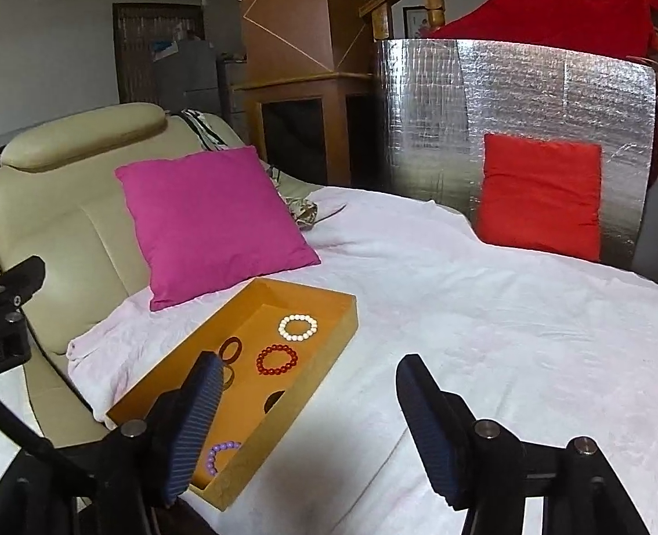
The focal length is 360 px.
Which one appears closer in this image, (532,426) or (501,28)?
(532,426)

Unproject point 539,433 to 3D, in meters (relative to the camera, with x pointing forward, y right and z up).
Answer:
(0.357, 0.268, -0.207)

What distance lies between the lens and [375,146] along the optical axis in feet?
4.34

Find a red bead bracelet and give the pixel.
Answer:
(276, 359)

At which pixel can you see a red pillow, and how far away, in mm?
[542, 195], 911 mm

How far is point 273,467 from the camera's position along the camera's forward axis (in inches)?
14.39

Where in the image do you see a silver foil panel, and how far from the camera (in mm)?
(504, 111), 993 mm

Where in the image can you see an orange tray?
[336,320]

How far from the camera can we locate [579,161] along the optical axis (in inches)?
34.43

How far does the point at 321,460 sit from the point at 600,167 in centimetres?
113.3

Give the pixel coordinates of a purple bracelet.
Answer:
[221,456]

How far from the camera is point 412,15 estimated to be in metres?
3.49

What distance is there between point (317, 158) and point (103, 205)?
741mm

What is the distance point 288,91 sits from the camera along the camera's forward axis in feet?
3.73

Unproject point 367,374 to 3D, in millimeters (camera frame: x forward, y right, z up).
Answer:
(495, 56, -153)

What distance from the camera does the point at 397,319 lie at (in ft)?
1.99

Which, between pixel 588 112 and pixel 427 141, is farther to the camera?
pixel 427 141

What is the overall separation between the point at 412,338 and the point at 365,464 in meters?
0.24

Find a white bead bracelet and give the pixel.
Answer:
(298,326)

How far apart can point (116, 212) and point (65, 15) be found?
165.87 inches

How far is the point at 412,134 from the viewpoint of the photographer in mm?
1209

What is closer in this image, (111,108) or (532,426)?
(532,426)

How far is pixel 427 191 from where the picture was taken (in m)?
1.28
